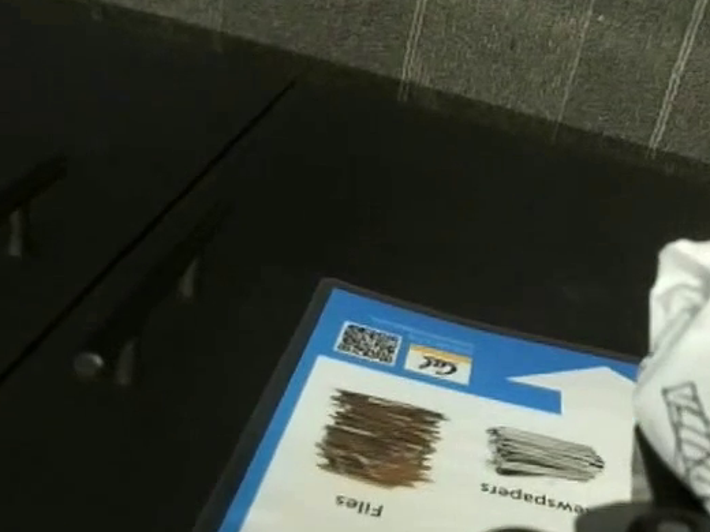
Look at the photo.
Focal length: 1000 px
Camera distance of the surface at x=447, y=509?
approximately 14 in
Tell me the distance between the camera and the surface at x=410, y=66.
approximately 36 in
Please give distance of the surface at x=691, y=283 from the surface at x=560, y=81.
approximately 30 in
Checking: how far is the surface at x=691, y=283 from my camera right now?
approximately 6 in
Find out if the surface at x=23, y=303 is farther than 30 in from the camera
no
